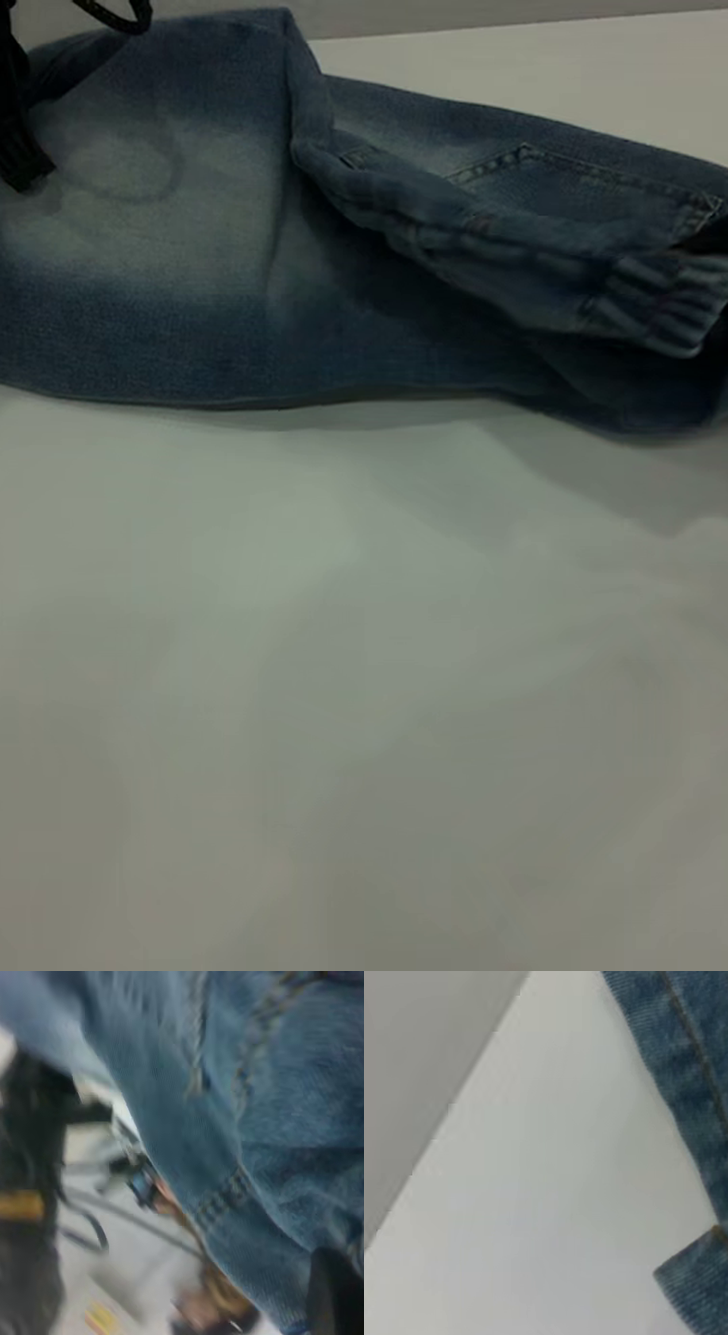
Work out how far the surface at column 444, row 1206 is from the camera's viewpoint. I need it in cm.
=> 25.1 centimeters
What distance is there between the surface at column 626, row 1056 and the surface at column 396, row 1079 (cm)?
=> 10.8 centimeters
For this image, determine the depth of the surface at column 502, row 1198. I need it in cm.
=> 23.7 centimeters
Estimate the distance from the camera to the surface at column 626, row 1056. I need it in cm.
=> 21.1 centimeters
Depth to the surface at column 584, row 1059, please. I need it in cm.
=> 21.9 centimeters
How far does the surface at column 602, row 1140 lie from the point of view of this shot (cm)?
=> 21.5 centimeters
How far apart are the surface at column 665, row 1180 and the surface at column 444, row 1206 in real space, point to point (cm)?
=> 8.8 centimeters
